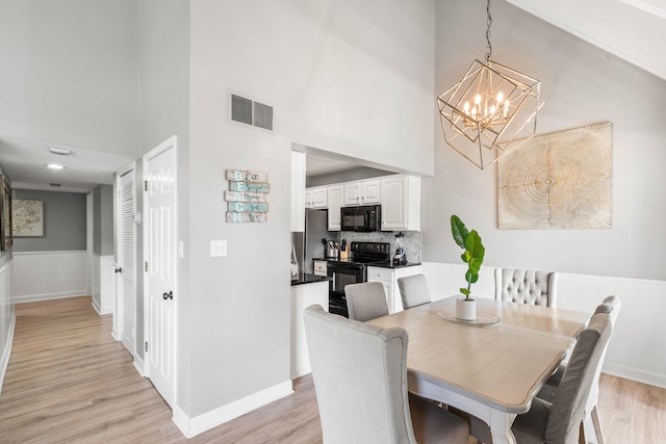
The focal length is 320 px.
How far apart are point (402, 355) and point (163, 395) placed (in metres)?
2.39

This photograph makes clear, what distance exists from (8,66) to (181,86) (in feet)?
4.79

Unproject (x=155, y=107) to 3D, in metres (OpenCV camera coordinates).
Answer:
(-1.51, -0.98, 2.72)

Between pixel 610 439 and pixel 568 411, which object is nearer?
pixel 568 411

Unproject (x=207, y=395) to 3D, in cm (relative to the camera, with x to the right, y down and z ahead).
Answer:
(-87, 121, 222)

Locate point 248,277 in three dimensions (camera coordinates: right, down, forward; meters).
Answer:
(-0.65, 0.42, 2.44)

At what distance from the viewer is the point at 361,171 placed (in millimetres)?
5434

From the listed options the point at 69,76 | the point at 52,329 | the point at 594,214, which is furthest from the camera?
the point at 52,329

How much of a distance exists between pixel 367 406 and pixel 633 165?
357 centimetres

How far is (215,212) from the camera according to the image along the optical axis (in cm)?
228

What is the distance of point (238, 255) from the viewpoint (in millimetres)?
2391

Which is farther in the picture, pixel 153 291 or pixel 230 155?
pixel 153 291

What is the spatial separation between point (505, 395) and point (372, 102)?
3035 millimetres

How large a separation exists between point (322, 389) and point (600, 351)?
126 cm

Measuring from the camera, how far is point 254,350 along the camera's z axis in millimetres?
2465

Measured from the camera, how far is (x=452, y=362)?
1507mm

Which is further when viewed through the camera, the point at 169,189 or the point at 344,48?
the point at 344,48

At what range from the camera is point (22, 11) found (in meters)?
2.55

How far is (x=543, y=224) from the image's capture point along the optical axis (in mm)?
3617

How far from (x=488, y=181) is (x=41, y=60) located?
4.68m

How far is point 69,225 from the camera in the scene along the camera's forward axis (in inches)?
258

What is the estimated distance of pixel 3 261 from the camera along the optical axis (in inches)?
130

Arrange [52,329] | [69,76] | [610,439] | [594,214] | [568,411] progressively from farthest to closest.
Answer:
[52,329] → [594,214] → [69,76] → [610,439] → [568,411]
